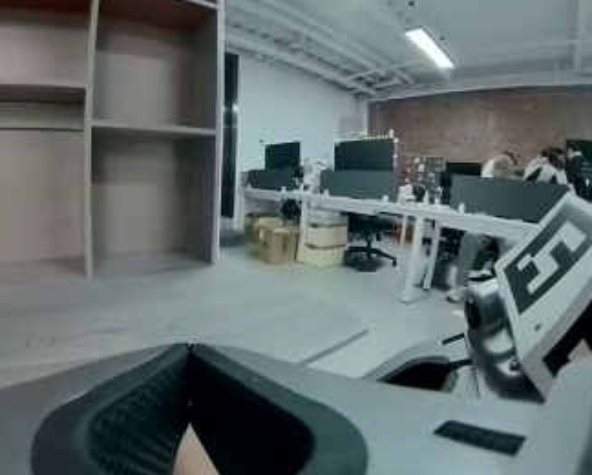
* **closer to camera (the spot at (225,249) vs the spot at (189,468)):** The spot at (189,468)
* **the spot at (360,31) or the spot at (158,176) in front:** The spot at (158,176)
* **distant one of the spot at (190,52), the spot at (269,196):** The spot at (269,196)
* **the spot at (194,106) depth value:** 0.561 meters
